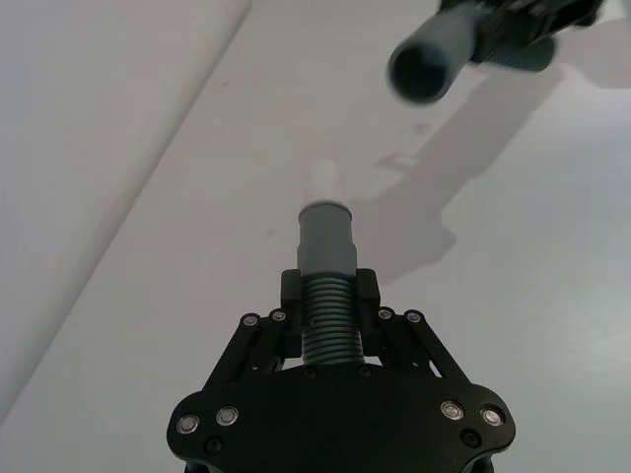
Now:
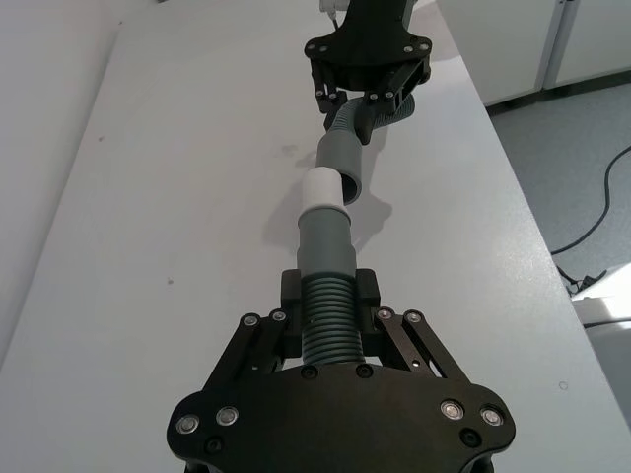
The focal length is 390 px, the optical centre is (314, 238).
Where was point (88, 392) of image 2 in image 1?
[182, 319]
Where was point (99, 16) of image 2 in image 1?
out of view
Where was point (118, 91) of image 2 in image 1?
[252, 50]
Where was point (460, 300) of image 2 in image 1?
[613, 328]
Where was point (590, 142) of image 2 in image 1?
out of view
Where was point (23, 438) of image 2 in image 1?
[116, 345]
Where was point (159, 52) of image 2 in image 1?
[296, 22]
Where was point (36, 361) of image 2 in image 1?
[139, 277]
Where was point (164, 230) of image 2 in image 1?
[279, 183]
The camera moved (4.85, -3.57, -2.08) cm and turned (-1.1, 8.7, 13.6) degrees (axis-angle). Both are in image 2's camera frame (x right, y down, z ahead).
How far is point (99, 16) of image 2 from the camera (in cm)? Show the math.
In image 1: out of view, so can't triangulate
Estimated depth ~ 66.0 cm
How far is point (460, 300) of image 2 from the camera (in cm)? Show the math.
In image 1: (613, 328)
Lens distortion: small
With the camera's turn undone = (613, 328) rotated by (1.1, -8.7, -13.6) degrees = (538, 253)
Disparity in x = 538 - 460 = 78 px
Pixels from centre = 538 - 314 = 224 px
Depth = (focal length * move right - pixels from centre * move ahead) / disparity = (390 * 4.85 - 224 * (-2.08)) / 78 = (1891.5 - (-465.92)) / 78 = 2357.42 / 78 = 30.2 cm
